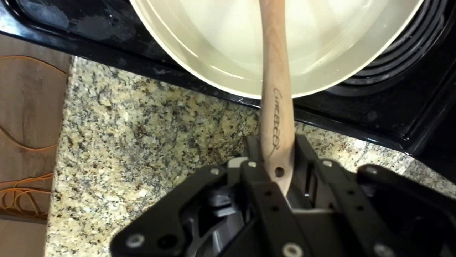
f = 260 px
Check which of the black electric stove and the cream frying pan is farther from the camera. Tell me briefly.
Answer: The black electric stove.
